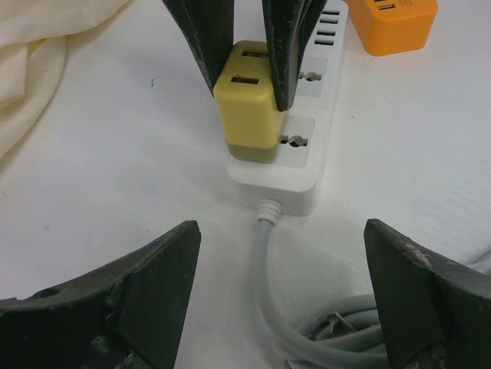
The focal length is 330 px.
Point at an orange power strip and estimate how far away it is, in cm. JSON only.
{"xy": [393, 22], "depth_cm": 23.0}
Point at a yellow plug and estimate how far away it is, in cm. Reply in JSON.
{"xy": [253, 119], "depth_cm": 14.7}
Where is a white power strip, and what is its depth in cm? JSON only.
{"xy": [282, 181], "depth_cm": 17.3}
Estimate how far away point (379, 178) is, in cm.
20.6
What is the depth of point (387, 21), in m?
0.229
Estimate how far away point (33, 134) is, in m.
0.231
